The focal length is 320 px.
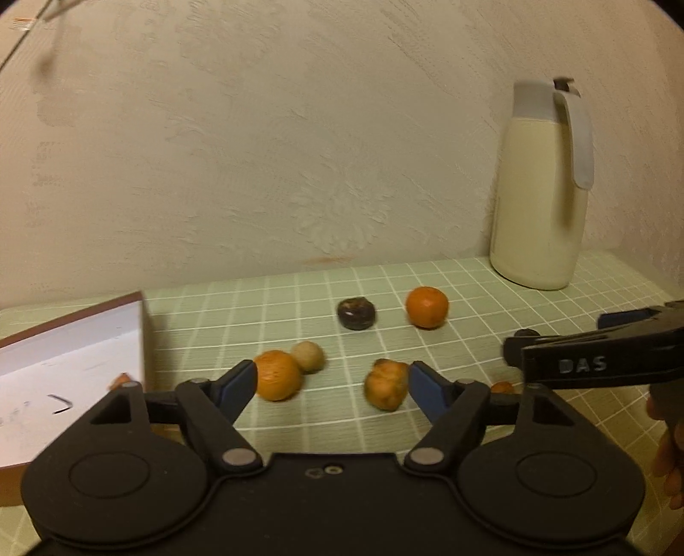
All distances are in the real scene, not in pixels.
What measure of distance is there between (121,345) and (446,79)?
53.0 cm

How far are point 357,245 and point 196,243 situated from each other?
229 mm

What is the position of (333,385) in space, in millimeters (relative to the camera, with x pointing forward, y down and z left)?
(248, 77, 2)

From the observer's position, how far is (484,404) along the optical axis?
0.277 feet

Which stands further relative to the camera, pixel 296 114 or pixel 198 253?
pixel 198 253

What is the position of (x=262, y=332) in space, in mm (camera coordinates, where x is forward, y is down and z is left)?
(314, 43, 74)

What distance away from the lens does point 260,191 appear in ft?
1.30

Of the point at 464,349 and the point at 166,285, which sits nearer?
the point at 464,349

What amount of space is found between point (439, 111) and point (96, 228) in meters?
0.53

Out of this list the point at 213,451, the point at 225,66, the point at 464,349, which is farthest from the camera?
the point at 225,66

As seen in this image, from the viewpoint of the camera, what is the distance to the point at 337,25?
0.30 meters

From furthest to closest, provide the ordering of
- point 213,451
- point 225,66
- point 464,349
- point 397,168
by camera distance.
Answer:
point 397,168
point 225,66
point 464,349
point 213,451

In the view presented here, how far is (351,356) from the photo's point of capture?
27.8cm

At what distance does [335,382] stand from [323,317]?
9.7cm

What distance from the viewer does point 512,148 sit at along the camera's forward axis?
1.076 feet

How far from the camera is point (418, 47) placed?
0.33 metres

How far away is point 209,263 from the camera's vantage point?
0.43 meters

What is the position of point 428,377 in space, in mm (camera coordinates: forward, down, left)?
(121, 35, -37)

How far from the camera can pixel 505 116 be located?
37.8cm

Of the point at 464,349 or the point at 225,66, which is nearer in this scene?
the point at 464,349

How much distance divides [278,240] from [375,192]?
0.15 metres

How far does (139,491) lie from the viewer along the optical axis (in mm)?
43

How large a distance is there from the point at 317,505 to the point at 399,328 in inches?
10.69
